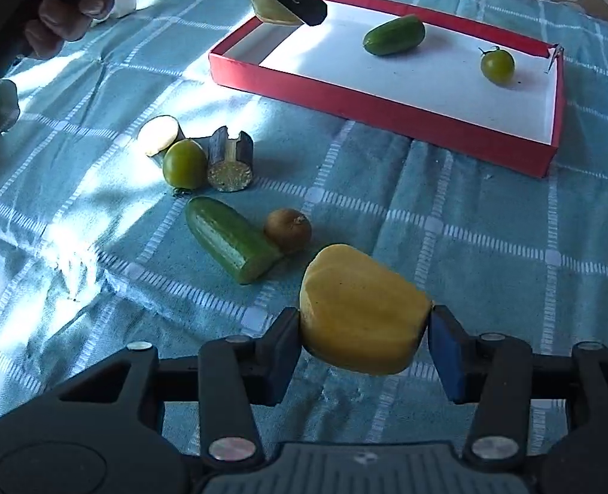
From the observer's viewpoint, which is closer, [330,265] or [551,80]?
[330,265]

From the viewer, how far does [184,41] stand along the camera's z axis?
45.8 centimetres

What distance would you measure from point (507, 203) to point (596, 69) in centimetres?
29.2

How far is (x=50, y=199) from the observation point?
1.078ft

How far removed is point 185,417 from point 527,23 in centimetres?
59.6

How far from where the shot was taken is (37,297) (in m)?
0.276

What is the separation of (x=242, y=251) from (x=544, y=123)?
0.298m

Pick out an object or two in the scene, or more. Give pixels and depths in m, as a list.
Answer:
- smooth yellow fruit chunk (363, 318): 0.136 m
- green tomato (185, 163): 0.309 m
- cut cucumber (231, 238): 0.268 m
- kiwi (288, 229): 0.278 m

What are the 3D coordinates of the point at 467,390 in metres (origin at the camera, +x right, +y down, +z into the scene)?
(0.036, 0.033, 0.092)

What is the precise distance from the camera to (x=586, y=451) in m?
0.049

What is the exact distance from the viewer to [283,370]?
0.110m

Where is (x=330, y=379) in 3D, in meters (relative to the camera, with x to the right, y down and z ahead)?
(0.013, 0.074, 0.244)

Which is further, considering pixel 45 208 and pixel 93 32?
pixel 93 32

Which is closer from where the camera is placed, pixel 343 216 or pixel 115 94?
pixel 343 216

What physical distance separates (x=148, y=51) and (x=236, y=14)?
0.120m

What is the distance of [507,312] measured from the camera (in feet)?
0.859

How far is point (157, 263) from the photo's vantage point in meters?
0.291

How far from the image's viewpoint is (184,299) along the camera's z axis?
0.275 meters
